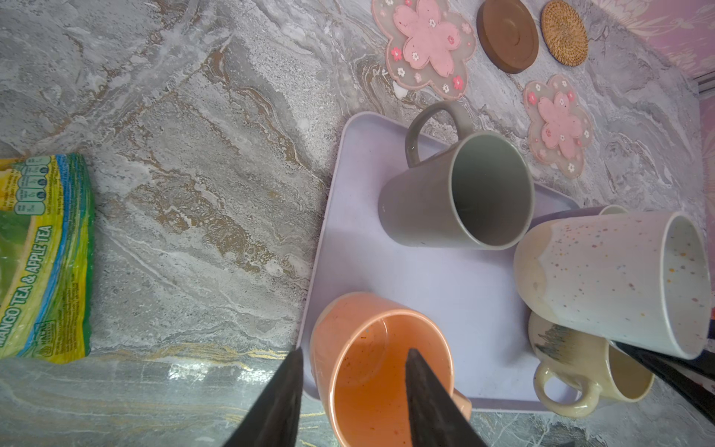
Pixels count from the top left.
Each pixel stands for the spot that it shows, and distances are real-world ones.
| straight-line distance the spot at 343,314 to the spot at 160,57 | 258 millimeters |
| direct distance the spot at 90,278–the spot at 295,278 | 148 millimeters |
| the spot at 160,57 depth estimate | 219 millimeters |
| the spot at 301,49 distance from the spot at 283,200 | 152 millimeters |
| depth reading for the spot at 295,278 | 239 millimeters |
